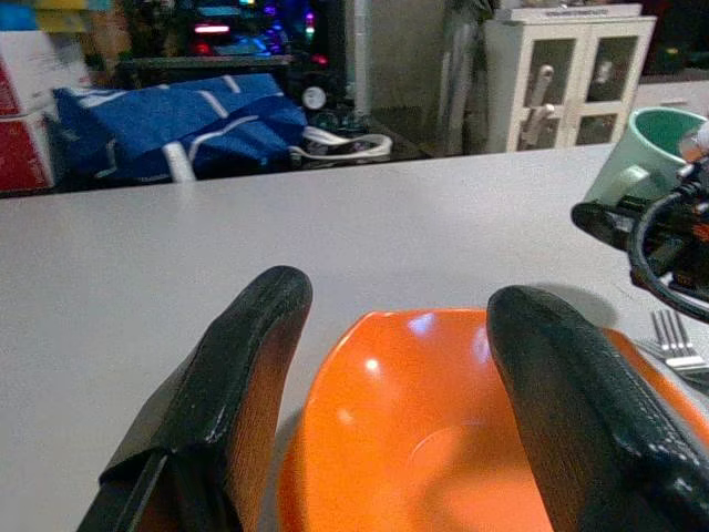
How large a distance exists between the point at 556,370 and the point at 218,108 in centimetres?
70.6

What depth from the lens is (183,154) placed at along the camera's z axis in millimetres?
663

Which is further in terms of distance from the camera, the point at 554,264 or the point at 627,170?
the point at 554,264

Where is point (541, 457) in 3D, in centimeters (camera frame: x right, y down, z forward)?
(3.3, 3.5, 8.3)

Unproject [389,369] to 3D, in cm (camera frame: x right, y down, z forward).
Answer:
(1.6, 6.1, 26.6)

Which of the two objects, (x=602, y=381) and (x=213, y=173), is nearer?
(x=602, y=381)

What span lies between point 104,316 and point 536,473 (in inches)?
15.13

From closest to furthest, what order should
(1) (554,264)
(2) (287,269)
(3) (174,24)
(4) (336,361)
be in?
(2) (287,269), (4) (336,361), (1) (554,264), (3) (174,24)

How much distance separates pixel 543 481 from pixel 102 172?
0.77 meters

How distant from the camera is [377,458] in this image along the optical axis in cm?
23.6

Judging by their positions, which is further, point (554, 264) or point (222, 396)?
point (554, 264)

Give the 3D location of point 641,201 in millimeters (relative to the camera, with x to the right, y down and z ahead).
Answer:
(175, -40, 282)

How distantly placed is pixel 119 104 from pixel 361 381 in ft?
1.99

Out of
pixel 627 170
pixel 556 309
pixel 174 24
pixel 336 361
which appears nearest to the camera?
pixel 556 309

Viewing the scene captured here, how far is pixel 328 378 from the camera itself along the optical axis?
0.23 meters

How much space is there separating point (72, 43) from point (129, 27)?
0.29m

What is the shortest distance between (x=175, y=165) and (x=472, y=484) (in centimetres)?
60.0

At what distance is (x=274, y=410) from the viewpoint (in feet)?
0.28

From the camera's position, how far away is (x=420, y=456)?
248 mm

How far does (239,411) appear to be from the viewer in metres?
0.06

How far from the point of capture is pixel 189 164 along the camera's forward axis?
2.221ft

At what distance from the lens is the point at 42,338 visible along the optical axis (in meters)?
0.35

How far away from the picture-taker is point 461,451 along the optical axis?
250 millimetres
